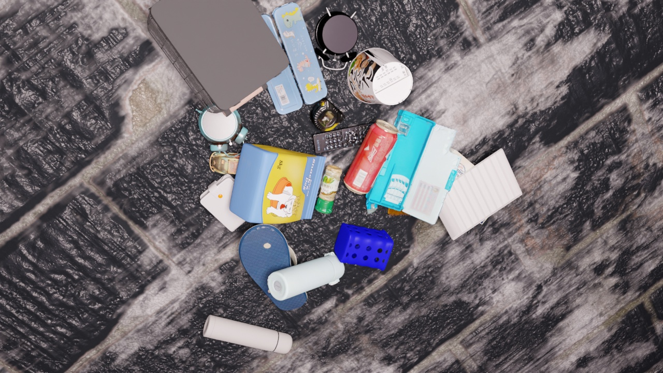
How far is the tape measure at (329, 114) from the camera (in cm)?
104.6
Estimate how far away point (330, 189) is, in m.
1.09
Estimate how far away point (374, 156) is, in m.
1.04
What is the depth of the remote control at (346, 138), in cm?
108.8
